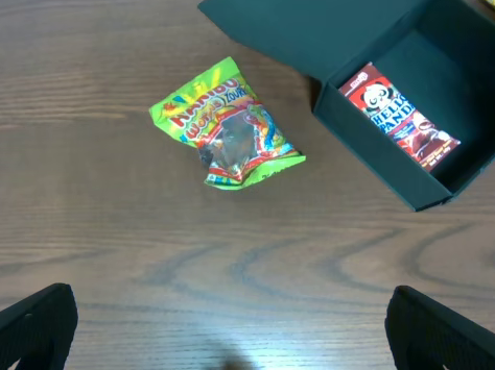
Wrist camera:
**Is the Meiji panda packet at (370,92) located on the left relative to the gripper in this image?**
No

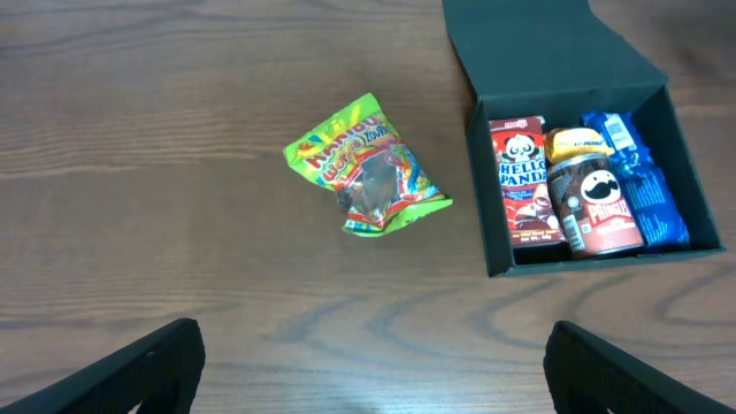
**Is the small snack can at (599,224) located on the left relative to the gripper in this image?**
No

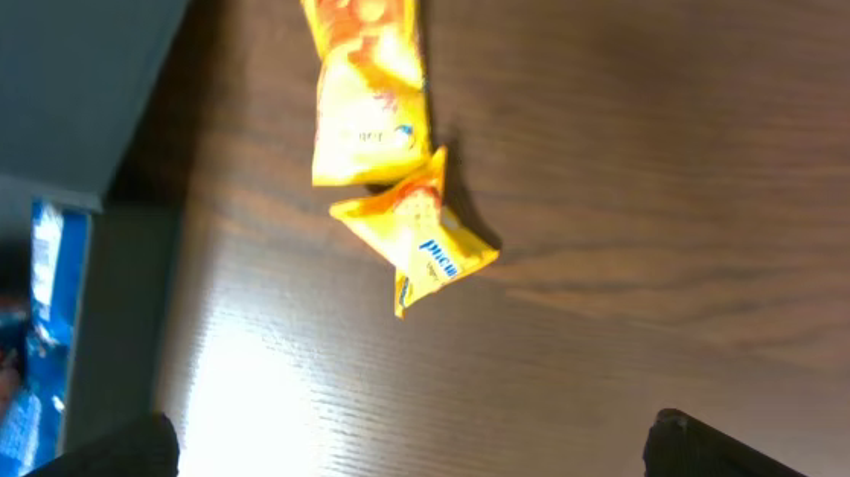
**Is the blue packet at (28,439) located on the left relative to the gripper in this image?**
Yes

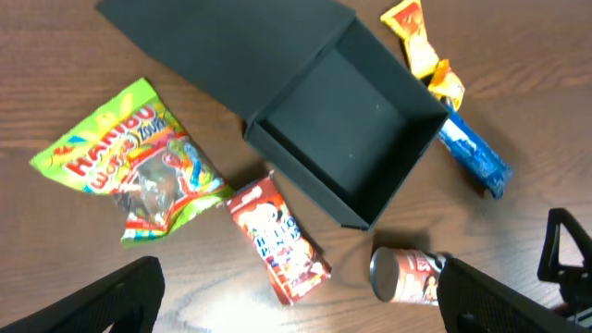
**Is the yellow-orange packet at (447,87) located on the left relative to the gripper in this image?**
No

